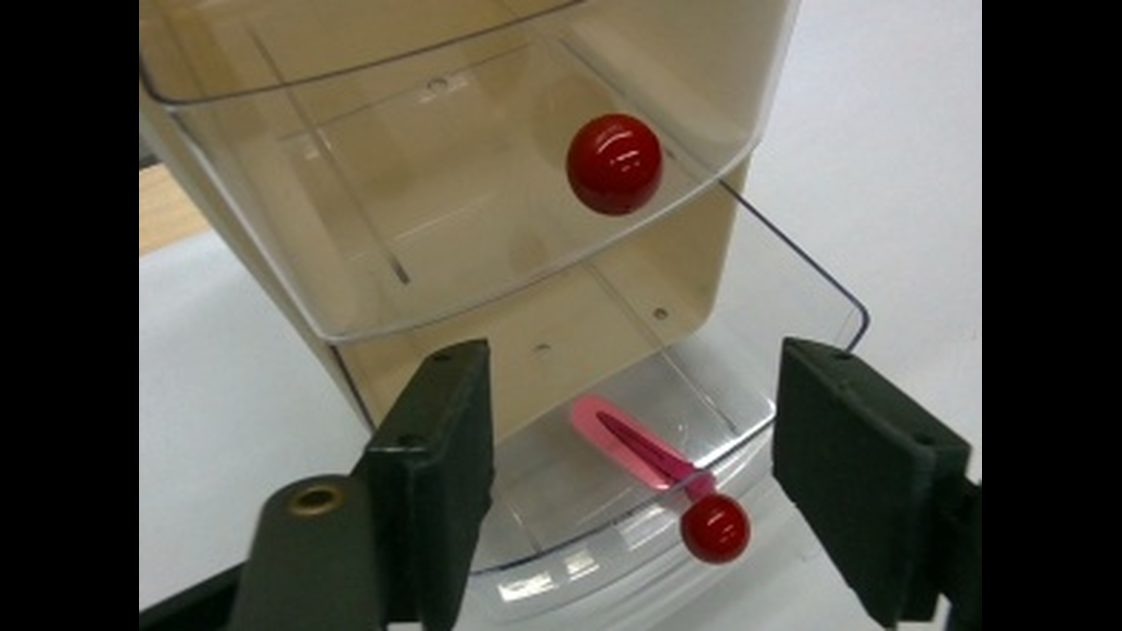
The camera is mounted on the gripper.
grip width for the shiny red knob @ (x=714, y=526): 1.7 cm
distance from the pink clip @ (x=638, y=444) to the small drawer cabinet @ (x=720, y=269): 7.1 cm
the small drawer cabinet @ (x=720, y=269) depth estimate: 21.6 cm
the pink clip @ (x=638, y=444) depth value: 23.1 cm
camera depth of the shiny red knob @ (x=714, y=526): 15.2 cm
